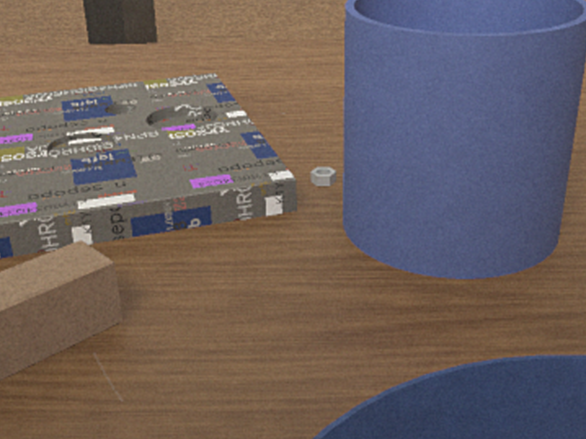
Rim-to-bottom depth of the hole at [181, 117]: 0.6 cm
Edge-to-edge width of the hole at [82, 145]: 3.2 cm
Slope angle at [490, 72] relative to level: 90 deg
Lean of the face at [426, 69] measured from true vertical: 0 deg
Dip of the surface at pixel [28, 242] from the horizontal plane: 90 deg
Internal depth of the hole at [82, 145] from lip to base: 0.3 cm
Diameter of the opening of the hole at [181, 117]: 3.5 cm
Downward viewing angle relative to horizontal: 28 deg
